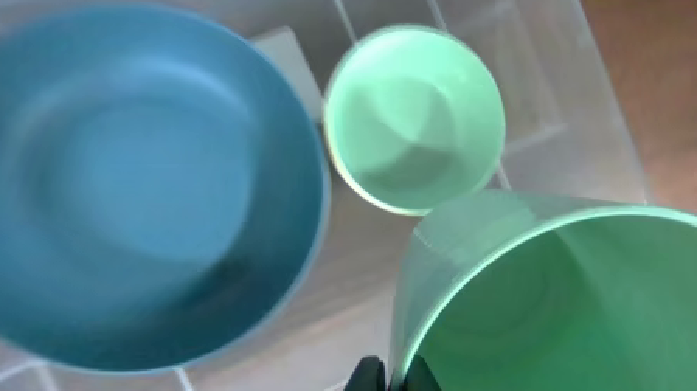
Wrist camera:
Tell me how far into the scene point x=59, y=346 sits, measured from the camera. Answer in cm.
Approx. 27.9 centimeters

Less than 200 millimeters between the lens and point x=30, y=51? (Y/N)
N

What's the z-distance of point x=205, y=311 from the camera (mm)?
Approx. 318 millimeters

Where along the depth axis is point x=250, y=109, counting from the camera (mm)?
Approx. 334 millimeters

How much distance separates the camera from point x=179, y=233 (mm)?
Approx. 334 millimeters

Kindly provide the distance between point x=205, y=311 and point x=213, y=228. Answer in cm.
Approx. 5.3 centimeters

